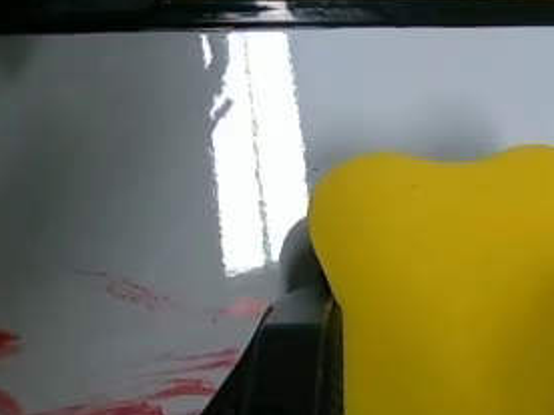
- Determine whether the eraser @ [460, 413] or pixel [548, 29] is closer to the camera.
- the eraser @ [460, 413]
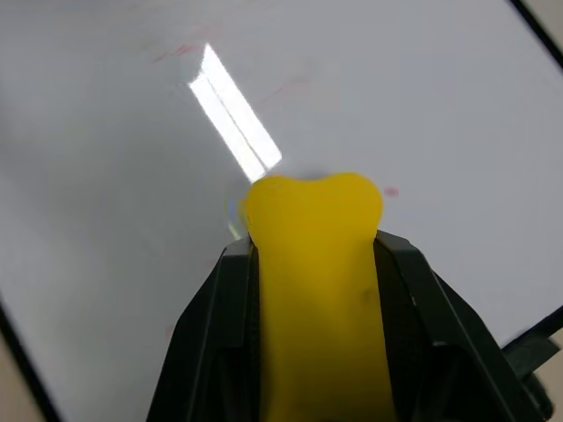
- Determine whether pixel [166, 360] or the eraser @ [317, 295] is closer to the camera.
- pixel [166, 360]
